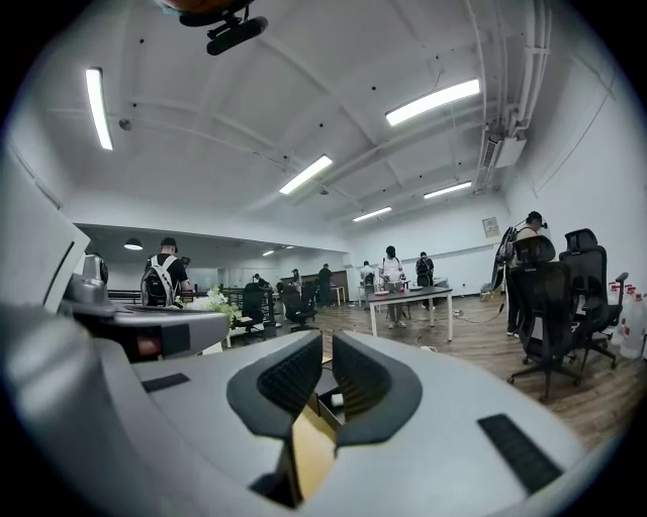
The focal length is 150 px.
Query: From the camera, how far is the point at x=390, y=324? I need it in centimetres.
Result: 281
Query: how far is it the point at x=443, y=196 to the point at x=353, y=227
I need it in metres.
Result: 3.53
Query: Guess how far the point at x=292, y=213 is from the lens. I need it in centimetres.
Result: 445
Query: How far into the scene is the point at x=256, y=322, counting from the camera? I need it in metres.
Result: 2.58
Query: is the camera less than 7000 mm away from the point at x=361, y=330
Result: yes
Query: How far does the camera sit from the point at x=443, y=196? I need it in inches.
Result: 155
